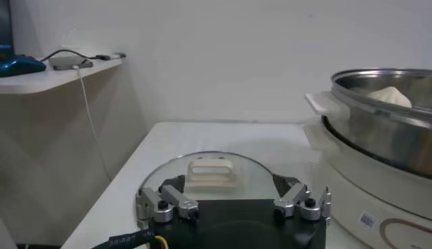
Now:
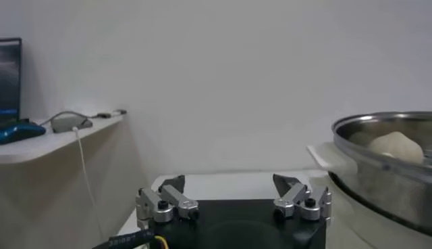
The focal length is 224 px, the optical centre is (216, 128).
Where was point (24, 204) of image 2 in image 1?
[26, 142]
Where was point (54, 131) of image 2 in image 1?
[54, 68]
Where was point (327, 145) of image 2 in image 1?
[325, 93]
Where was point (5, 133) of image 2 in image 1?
[5, 65]
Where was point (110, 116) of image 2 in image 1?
[109, 58]
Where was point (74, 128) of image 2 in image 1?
[75, 66]
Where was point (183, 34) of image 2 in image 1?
out of view
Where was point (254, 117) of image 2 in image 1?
[254, 69]
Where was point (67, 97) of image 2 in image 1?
[62, 35]
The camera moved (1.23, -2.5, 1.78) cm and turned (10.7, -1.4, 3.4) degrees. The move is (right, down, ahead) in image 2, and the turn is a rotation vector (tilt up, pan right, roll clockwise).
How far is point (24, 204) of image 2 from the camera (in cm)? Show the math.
In image 1: (26, 142)
Lens distortion: small
Corrected for the turn = (26, 142) rotated by (-10.7, 1.4, -3.4) degrees = (31, 196)
Shift in y = 196 - 204 = -8 px, too small to triangulate
Depth ≈ 81.0 cm
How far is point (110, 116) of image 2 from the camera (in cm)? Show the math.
In image 1: (109, 58)
Lens distortion: small
Corrected for the turn = (109, 58) rotated by (-10.7, 1.4, -3.4) degrees = (117, 108)
Shift in y = 108 - 116 = -8 px, too small to triangulate
Depth ≈ 64.6 cm
